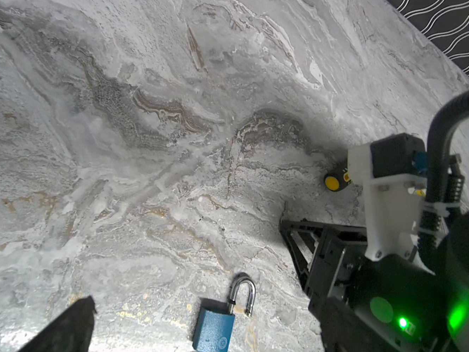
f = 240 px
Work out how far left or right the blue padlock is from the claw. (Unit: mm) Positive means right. 6
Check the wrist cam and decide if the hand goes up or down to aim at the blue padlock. down
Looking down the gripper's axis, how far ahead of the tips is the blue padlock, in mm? 81
